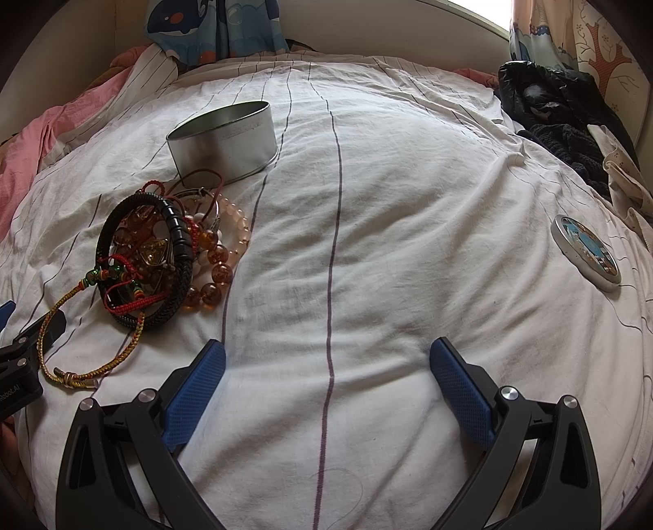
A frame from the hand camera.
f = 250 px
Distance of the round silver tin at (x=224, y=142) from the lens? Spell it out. sixteen centimetres
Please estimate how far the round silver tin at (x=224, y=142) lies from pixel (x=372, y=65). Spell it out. seventy-five centimetres
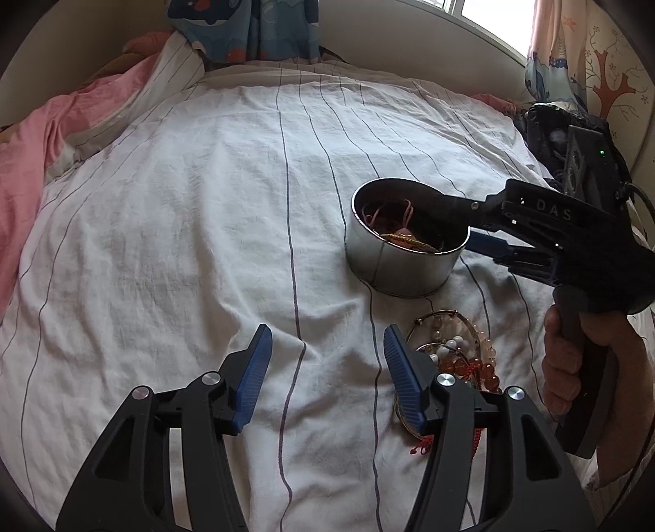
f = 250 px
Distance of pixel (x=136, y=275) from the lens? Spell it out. fourteen centimetres
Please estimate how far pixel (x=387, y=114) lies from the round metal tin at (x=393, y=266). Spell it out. fifty centimetres
